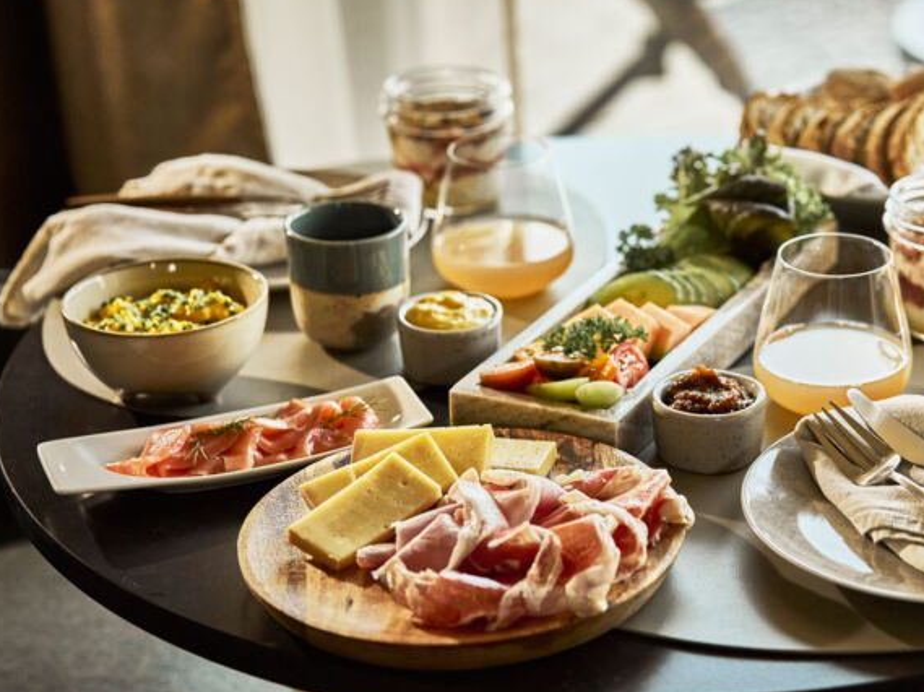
<question>how long the serving platter at (x=387, y=621) is in centimeters?</question>
<answer>22 centimetres</answer>
<question>Along its longest axis, how long is the white rectangular plate in centimeters?</question>
<answer>23 centimetres</answer>
<question>Along the viewing direction, how far away is the white rectangular plate in centimeters?</question>
<answer>142 centimetres</answer>
